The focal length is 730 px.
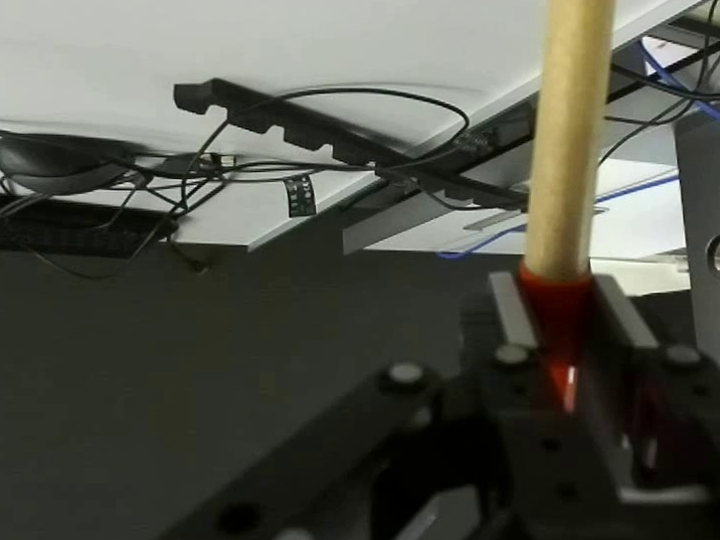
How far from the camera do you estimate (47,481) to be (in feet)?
3.18

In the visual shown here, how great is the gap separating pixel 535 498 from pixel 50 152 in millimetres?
603

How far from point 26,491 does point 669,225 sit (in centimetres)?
95.0

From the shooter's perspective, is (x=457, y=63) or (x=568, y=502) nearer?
(x=568, y=502)

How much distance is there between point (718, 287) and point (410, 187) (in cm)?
45.2

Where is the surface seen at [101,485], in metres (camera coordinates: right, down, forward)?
(-0.334, 0.281, 0.998)

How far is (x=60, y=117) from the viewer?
57.2cm

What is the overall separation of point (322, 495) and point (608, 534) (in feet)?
0.12

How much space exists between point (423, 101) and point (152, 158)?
269 mm

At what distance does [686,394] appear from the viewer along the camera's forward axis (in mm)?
114

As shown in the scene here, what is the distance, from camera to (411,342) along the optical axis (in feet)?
4.01

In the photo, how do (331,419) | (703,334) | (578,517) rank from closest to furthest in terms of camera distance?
1. (578,517)
2. (331,419)
3. (703,334)

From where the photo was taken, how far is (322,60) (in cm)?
48.9

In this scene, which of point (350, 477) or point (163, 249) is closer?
point (350, 477)

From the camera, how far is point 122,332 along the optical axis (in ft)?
3.37

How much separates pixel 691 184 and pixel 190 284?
2.302ft

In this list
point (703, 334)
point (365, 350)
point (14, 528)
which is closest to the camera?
point (703, 334)

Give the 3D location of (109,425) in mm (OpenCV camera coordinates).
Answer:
(-329, 205, 1009)

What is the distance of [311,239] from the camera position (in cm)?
116.5

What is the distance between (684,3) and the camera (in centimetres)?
41.4

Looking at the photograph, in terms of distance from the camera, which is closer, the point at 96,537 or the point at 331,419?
the point at 331,419

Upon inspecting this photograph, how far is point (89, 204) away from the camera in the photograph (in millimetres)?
819

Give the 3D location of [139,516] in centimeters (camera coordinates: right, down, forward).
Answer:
(-29.0, 32.7, 101.3)
